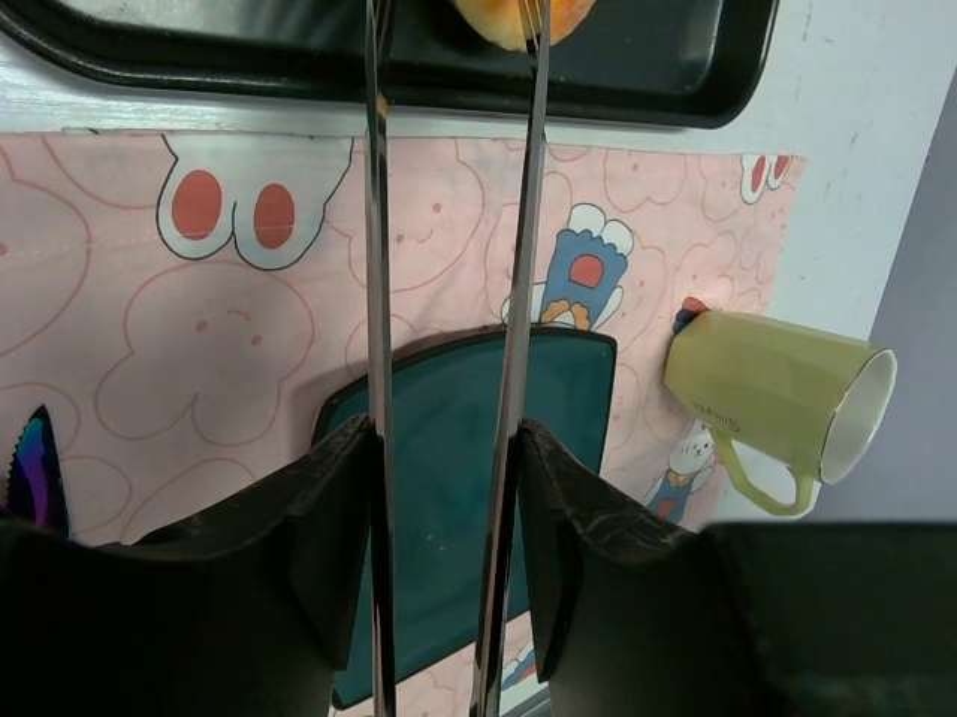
Robot, how far are your fingertips from the pale green cup?
1. 12.4 cm
2. 50.4 cm
3. 6.2 cm
4. 25.0 cm
4
How far should the hand move laterally to line up with the bread (centimetres)?
1.6 cm right.
Give me the range from the camera to the bread.
1. 99.6 cm
2. 20.7 cm
3. 218.3 cm
4. 45.5 cm
2
